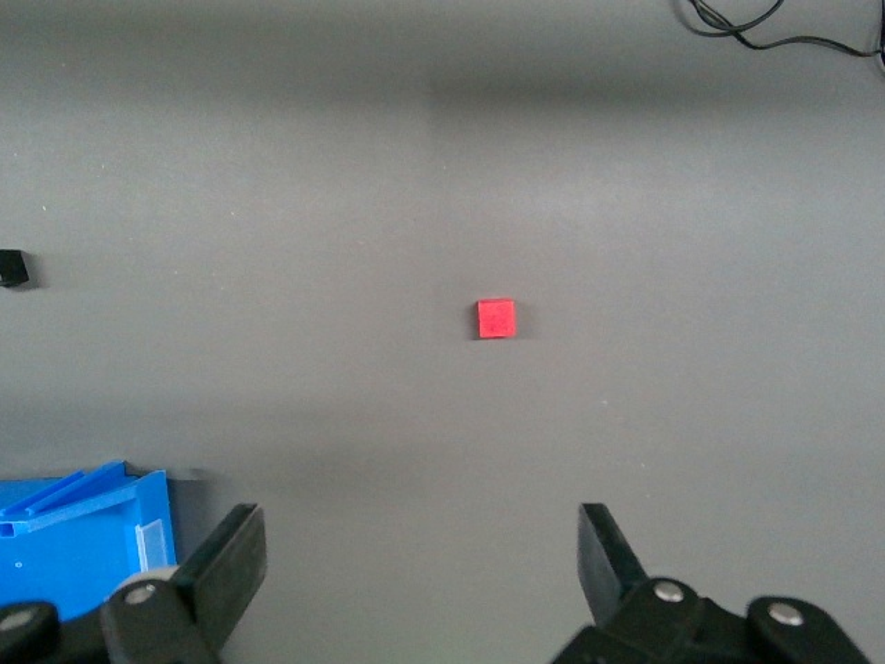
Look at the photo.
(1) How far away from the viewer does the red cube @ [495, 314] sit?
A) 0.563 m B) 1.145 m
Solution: A)
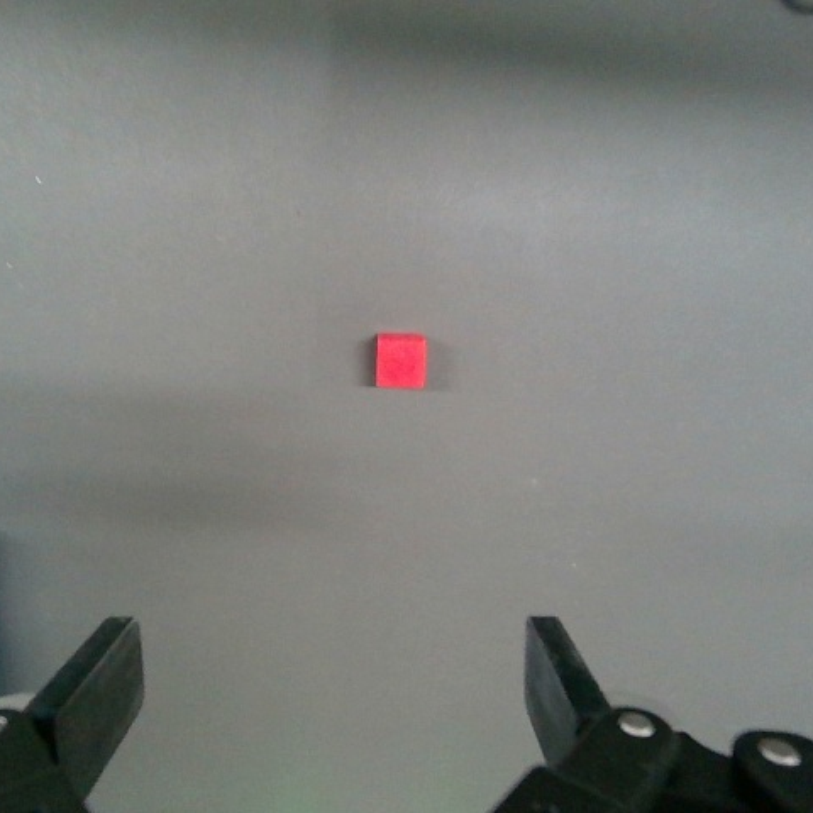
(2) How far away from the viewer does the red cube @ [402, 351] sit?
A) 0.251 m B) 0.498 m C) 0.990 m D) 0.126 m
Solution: B)
